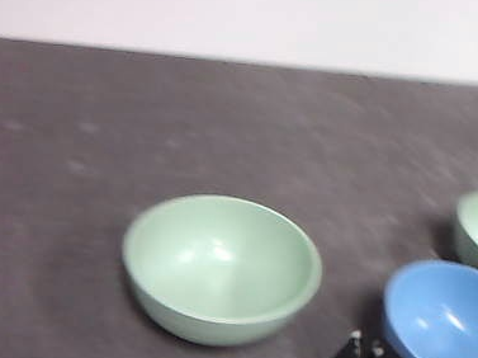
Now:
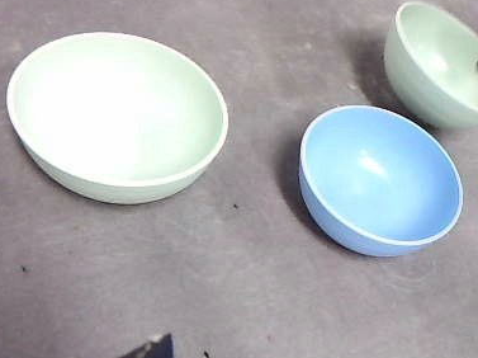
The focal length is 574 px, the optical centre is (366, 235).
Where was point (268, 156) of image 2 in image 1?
[350, 310]
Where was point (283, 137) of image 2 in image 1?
[365, 294]
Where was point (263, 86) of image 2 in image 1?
[348, 251]
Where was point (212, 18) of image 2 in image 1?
[306, 195]
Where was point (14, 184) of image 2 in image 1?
[115, 325]
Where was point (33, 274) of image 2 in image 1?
out of view
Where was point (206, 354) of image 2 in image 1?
out of view
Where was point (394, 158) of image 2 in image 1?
out of view
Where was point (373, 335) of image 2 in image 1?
out of view
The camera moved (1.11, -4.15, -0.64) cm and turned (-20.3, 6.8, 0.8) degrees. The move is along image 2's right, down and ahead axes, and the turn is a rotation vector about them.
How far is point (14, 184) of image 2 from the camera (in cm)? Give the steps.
In image 1: (115, 325)
Lens distortion: small
Corrected for the turn = (115, 325) rotated by (20.3, -6.8, -0.8) degrees = (26, 123)
Disparity in y = 123 − 184 = -61 px
Pixels from centre = 123 − 235 = -112 px
Depth = (focal length × move down − pixels from centre × move ahead) ÷ disparity = (574 × (-4.15) − (-112) × (-0.64)) ÷ (-61) = (-2382.1 − 71.68) ÷ (-61) = -2453.78 ÷ (-61) = 40.2 cm
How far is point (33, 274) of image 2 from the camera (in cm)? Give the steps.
In image 1: out of view, so can't triangulate
Depth ≈ 36.4 cm
